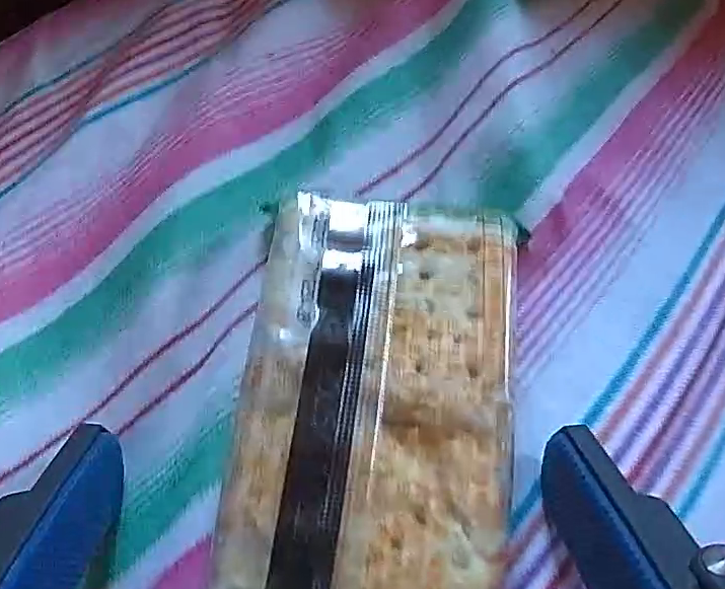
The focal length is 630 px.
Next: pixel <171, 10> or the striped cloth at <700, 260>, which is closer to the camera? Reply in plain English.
Between the striped cloth at <700, 260> and pixel <171, 10>, the nearer to the camera turns out to be the striped cloth at <700, 260>.
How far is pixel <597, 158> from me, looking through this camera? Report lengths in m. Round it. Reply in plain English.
In camera coordinates, pixel <597, 158> has a depth of 0.16 metres.
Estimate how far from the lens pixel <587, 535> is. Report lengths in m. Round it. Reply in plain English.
From the lens, pixel <587, 535> is about 0.09 metres away.
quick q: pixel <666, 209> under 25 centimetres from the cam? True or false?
True.
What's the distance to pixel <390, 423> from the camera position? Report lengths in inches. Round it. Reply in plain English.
Pixel <390, 423> sits 4 inches from the camera.
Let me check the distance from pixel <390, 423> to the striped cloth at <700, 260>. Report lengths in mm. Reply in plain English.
The Euclidean distance from pixel <390, 423> to the striped cloth at <700, 260> measures 98 millimetres.
